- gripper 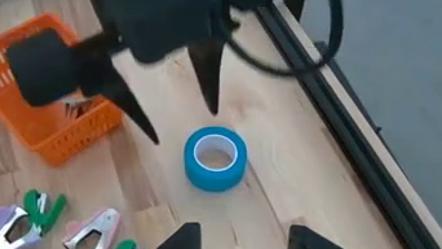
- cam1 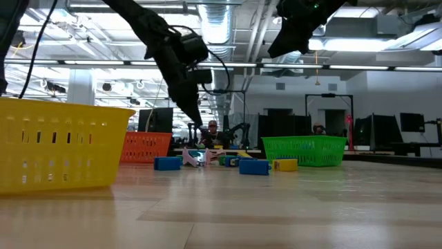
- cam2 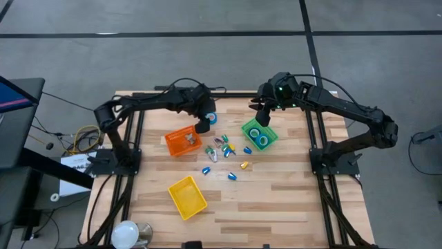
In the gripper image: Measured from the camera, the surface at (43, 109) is 45.5 centimeters away.
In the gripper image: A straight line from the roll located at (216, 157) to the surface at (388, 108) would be 136.7 centimeters long.
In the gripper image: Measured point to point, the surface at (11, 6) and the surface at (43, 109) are 19.3 centimeters apart.
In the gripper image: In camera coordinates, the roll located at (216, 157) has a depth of 42.2 centimeters.
